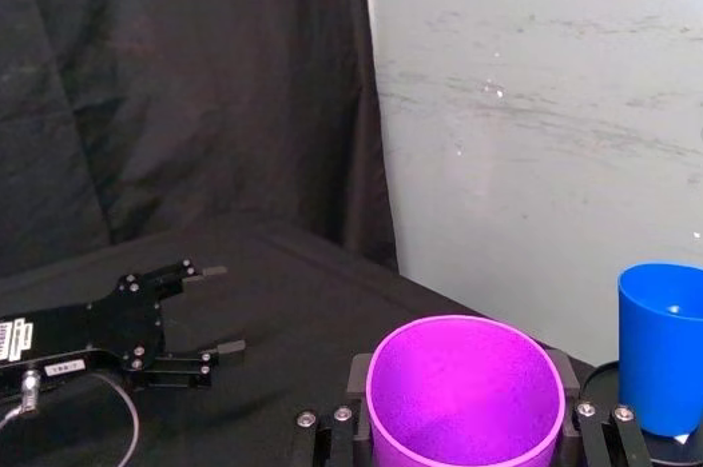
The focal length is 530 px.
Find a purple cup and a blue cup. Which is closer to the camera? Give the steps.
Purple cup: at (465, 394), depth ~ 16.6 cm
Blue cup: at (694, 340), depth ~ 25.8 cm
Comparison: 16.6 < 25.8
Answer: purple cup
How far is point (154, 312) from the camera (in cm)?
37.5
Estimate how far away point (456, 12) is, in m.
0.838
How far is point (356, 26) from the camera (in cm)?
93.9
